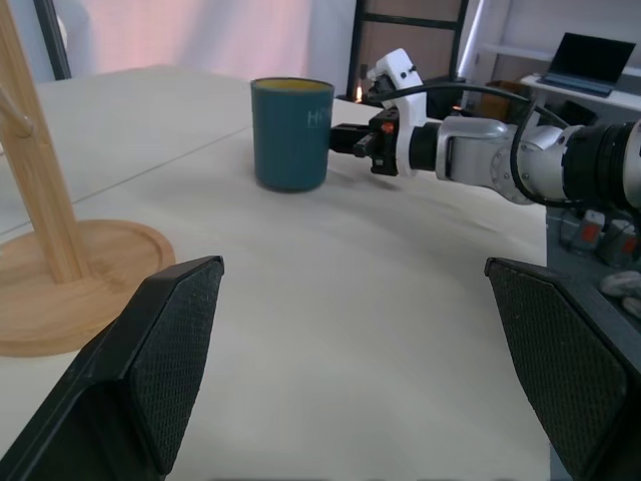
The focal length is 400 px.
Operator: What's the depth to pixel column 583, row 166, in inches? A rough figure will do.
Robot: 11 inches
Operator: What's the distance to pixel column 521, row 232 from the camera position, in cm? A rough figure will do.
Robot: 38 centimeters
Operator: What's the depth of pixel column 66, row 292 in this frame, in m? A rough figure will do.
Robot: 0.26 meters
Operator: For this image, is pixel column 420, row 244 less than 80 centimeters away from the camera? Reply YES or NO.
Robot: YES
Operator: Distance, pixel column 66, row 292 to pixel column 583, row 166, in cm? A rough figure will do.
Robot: 37 centimeters
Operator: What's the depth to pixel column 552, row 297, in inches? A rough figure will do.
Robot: 3 inches
